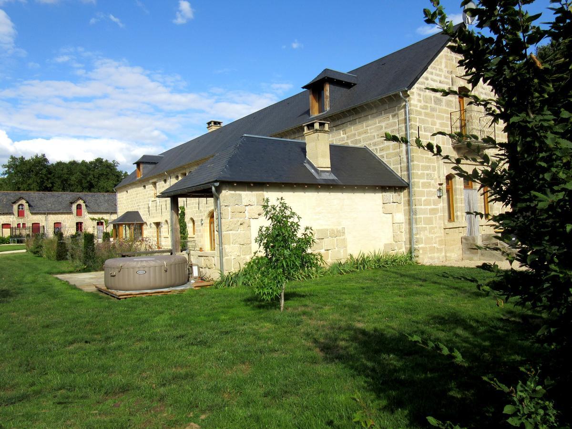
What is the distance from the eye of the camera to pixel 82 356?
529cm

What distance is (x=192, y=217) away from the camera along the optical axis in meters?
22.9

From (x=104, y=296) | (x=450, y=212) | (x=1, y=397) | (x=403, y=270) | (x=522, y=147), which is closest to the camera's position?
(x=522, y=147)

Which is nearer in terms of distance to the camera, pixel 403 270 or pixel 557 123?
pixel 557 123

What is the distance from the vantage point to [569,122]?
6.33 feet

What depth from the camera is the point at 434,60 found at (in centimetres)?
1403

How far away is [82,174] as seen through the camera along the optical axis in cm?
6625

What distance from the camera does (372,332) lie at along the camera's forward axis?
570 cm

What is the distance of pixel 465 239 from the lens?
48.2 feet

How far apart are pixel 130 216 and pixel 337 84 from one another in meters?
20.1

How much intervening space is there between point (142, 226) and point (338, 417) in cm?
2911

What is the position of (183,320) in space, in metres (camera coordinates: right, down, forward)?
(-1.73, 1.79, 6.96)

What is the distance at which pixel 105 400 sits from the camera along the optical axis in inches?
156

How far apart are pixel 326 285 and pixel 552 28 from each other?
8.24 metres

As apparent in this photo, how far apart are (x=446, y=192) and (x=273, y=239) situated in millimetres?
9465

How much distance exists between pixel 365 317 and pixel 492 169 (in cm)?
488

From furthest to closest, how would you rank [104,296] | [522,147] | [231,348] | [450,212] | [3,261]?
[3,261]
[450,212]
[104,296]
[231,348]
[522,147]

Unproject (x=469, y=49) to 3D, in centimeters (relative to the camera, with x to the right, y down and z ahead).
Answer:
(94, -84, 212)

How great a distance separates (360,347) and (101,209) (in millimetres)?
47237

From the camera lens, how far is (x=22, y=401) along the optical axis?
399 cm

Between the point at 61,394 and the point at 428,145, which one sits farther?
the point at 61,394

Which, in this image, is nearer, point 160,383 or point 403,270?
point 160,383

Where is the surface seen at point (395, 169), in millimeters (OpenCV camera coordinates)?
(3712, -1522, 13945)
